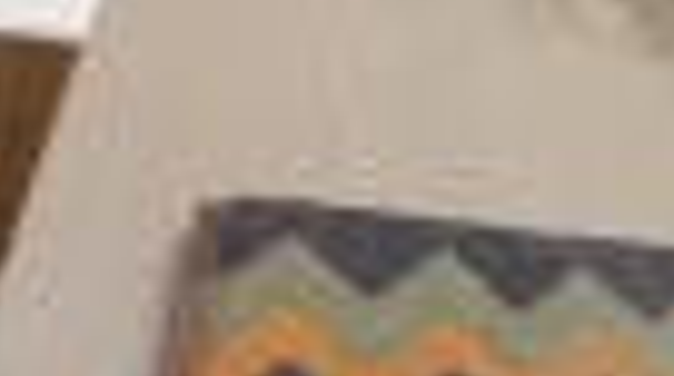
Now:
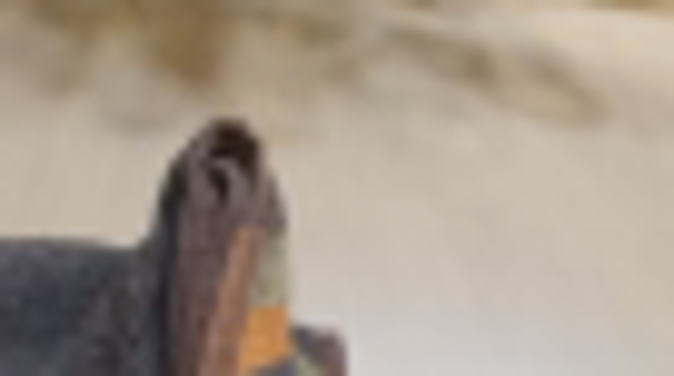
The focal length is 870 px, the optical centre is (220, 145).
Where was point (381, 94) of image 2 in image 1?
out of view
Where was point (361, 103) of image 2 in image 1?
out of view
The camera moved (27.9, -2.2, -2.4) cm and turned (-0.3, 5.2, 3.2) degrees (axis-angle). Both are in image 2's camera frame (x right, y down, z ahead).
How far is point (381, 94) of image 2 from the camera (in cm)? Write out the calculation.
In image 1: out of view, so can't triangulate
Estimated depth: about 39.8 cm
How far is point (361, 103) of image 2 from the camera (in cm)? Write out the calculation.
In image 1: out of view, so can't triangulate
Estimated depth: about 39.1 cm
